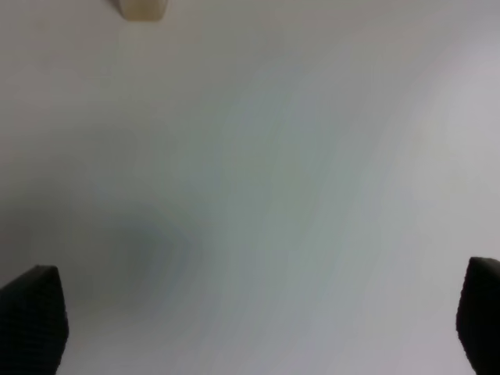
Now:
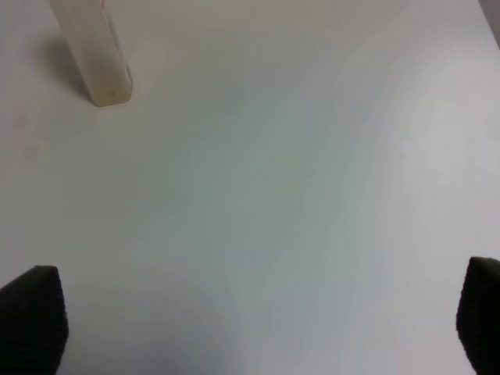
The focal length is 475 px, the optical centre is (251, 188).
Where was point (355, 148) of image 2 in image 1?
[388, 137]
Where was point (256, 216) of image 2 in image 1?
[272, 190]
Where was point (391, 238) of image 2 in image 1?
[400, 243]
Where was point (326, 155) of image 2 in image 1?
[356, 139]
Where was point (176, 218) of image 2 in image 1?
[191, 174]
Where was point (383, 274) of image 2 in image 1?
[383, 279]
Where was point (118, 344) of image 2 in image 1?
[111, 293]
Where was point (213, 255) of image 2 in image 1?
[220, 222]
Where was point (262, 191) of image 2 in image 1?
[283, 164]
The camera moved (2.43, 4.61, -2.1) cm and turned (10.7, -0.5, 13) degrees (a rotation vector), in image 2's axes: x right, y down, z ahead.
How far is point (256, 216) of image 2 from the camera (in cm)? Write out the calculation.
Same point in image 1: (272, 190)
Lens distortion: small
With the camera's turn undone = (272, 190) rotated by (-10.7, 0.5, -13) degrees = (287, 274)
Disparity in y = 274 - 216 = 58 px
Pixels from centre = 274 - 188 = 86 px
Depth = (focal length * move down - pixels from centre * move ahead) / disparity = (475 * 4.61 - 86 * (-2.1)) / 58 = (2189.75 - (-180.6)) / 58 = 2370.35 / 58 = 40.9 cm
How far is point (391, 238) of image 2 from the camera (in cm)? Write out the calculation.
Same point in image 1: (400, 243)
Lens distortion: small
With the camera's turn undone = (400, 243) rotated by (-10.7, 0.5, -13) degrees = (429, 298)
Disparity in y = 298 - 238 = 60 px
Pixels from centre = 298 - 188 = 110 px
Depth = (focal length * move down - pixels from centre * move ahead) / disparity = (475 * 4.61 - 110 * (-2.1)) / 60 = (2189.75 - (-231)) / 60 = 2420.75 / 60 = 40.3 cm
